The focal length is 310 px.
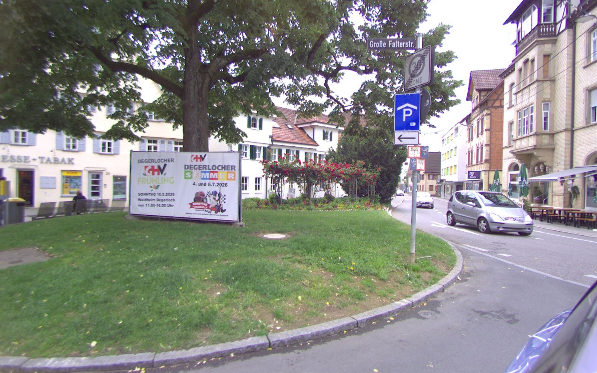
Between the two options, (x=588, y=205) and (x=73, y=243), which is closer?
(x=73, y=243)

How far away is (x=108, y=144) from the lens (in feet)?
77.0

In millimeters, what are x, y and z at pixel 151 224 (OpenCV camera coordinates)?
(-3533, 998, 7628)

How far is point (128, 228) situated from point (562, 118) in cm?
2418

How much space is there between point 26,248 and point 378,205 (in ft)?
54.6

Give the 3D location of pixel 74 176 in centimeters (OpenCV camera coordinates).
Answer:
(-1471, -41, 2060)

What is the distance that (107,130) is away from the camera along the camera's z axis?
11.8 metres

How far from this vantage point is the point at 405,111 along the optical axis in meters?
5.28

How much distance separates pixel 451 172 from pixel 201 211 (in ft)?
192

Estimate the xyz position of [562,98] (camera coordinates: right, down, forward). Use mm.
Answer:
(16633, -5049, 19167)

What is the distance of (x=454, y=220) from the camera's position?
44.8 ft

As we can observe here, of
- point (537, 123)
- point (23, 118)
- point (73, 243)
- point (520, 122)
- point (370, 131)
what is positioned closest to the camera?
point (73, 243)

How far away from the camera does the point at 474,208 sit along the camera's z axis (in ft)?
39.7

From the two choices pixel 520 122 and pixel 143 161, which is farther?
pixel 520 122

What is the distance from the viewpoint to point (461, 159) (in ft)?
163

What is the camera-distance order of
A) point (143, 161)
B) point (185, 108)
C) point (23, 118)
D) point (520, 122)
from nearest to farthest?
point (23, 118), point (143, 161), point (185, 108), point (520, 122)

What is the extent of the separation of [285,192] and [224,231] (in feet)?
72.8

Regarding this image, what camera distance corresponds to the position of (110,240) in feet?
20.3

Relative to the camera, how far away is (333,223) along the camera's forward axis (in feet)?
29.9

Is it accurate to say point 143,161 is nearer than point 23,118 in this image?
No

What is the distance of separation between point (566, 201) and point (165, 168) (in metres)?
22.4

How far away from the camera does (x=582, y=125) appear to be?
1775cm

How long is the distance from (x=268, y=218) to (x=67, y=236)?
5222mm
